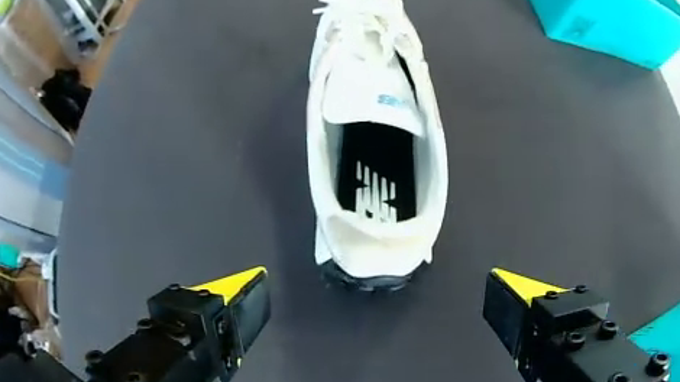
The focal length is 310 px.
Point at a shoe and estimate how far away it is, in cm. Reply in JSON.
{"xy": [376, 139], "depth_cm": 22.7}
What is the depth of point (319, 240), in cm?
23.2
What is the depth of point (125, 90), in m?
0.277
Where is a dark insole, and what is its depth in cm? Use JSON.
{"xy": [376, 180], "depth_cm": 22.1}
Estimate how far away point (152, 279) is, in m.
0.212
